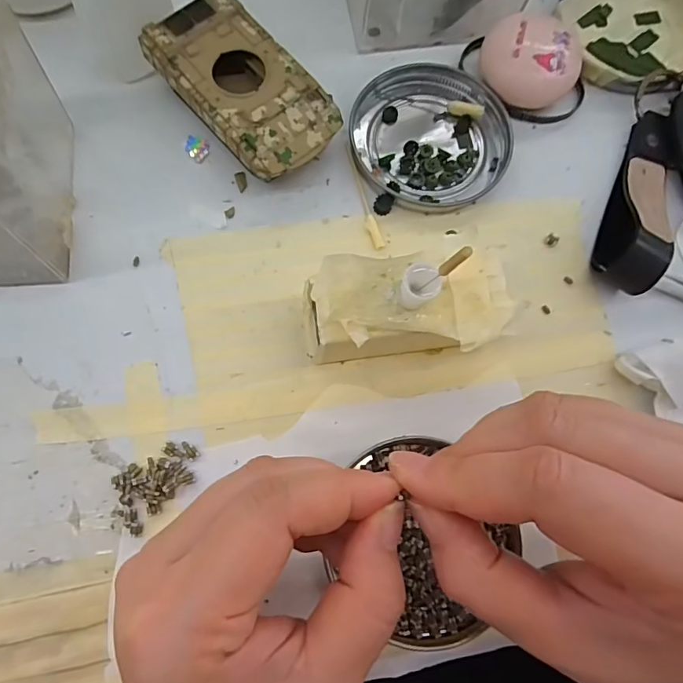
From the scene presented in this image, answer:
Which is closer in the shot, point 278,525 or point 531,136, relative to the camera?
point 278,525

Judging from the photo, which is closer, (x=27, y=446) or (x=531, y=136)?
(x=27, y=446)

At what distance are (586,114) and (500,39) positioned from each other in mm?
60

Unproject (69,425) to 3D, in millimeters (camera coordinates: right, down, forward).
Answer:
(-118, 36, 199)

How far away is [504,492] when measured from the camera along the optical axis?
0.397 ft

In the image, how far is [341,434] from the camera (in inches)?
8.22

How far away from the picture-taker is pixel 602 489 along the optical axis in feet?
0.376

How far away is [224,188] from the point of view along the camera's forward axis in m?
0.238

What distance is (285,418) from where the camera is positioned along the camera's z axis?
20.9 cm

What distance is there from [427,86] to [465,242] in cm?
10.8

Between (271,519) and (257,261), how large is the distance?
0.140 meters

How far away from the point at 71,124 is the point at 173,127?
49 millimetres

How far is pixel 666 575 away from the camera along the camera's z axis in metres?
0.108

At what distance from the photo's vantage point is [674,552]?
0.351 ft

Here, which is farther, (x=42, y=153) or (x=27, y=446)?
(x=42, y=153)

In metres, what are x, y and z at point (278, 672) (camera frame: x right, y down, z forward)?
(-0.017, 0.089, 0.123)

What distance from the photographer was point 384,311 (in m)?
0.194

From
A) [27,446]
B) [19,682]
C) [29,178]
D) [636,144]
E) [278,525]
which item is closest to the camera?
[278,525]

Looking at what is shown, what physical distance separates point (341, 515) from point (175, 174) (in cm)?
18.7

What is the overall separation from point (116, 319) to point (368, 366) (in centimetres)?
11.7

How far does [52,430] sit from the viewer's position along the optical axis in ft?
0.647

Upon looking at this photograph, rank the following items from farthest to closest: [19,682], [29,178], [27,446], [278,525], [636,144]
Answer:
[636,144] → [29,178] → [27,446] → [19,682] → [278,525]

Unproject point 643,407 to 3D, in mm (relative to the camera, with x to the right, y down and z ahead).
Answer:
(133, 30, 224)
